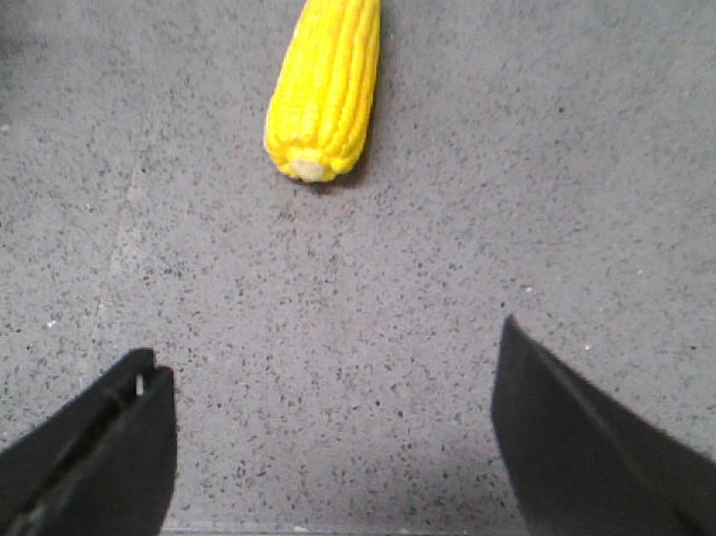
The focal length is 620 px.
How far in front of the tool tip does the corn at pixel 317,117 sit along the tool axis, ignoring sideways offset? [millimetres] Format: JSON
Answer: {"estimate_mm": 197}
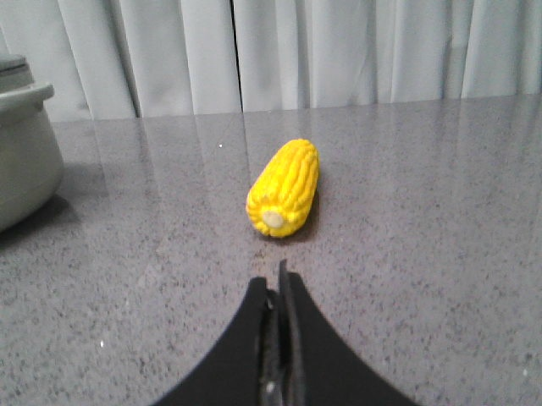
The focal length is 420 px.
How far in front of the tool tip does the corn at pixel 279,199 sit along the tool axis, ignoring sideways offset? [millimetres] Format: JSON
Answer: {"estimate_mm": 197}
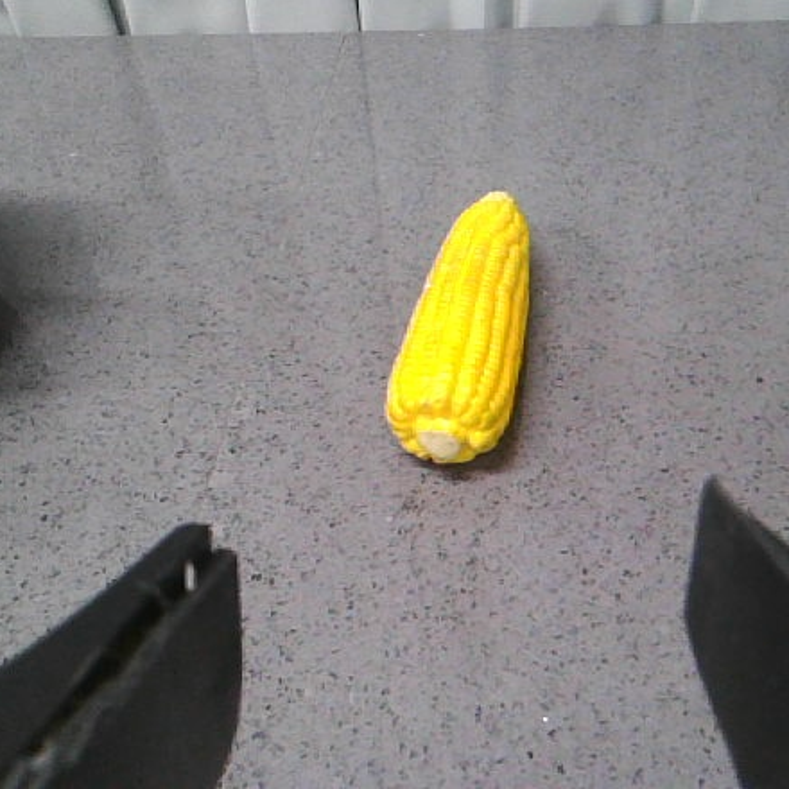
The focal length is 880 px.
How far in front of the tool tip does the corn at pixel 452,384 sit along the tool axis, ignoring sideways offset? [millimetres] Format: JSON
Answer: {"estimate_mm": 215}
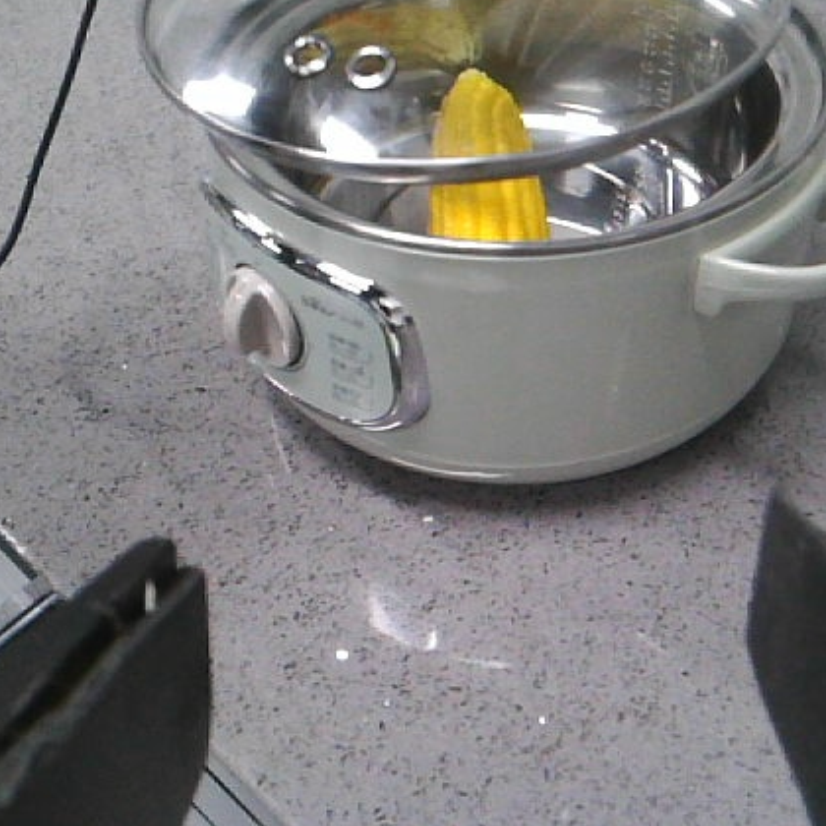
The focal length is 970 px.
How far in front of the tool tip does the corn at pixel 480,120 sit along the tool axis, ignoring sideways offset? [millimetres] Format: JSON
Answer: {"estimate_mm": 325}
